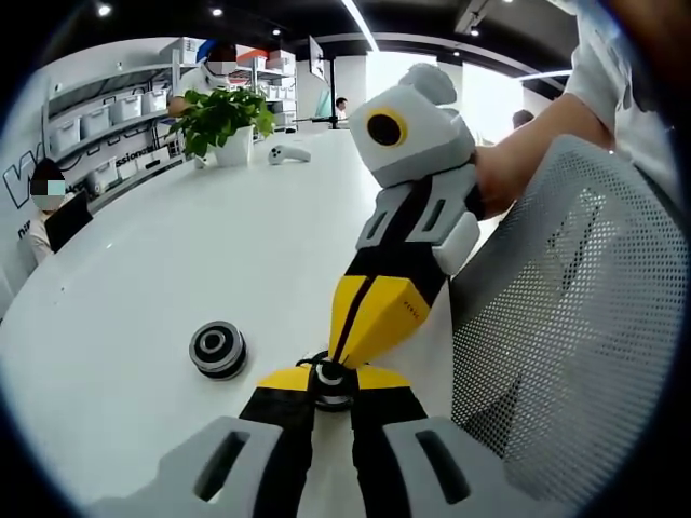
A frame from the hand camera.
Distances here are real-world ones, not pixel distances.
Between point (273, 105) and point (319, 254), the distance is 430.2 cm.
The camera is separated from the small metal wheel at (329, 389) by 11.4 cm.
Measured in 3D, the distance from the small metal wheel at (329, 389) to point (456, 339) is 13.9 cm.
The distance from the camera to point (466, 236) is 10.3 cm.
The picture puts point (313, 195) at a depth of 38.7 cm.
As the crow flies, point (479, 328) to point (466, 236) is 11.6 cm.
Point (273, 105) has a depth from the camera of 324.6 cm.
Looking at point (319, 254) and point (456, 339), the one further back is point (319, 254).
